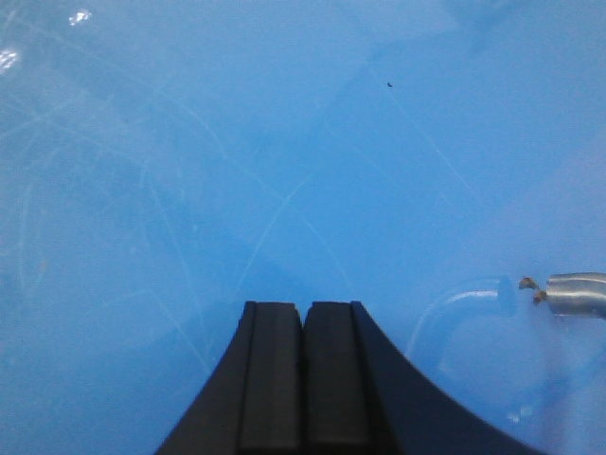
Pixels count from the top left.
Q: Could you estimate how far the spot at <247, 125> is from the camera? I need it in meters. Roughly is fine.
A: Approx. 0.16 meters
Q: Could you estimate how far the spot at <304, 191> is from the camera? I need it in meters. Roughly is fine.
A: Approx. 0.15 meters
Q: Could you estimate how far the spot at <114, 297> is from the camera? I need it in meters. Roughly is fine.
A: Approx. 0.13 meters
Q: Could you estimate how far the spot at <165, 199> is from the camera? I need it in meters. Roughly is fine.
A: Approx. 0.14 meters
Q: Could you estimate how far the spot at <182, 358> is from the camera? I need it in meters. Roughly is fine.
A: Approx. 0.13 meters
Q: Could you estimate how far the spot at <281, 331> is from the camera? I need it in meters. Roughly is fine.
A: Approx. 0.10 meters
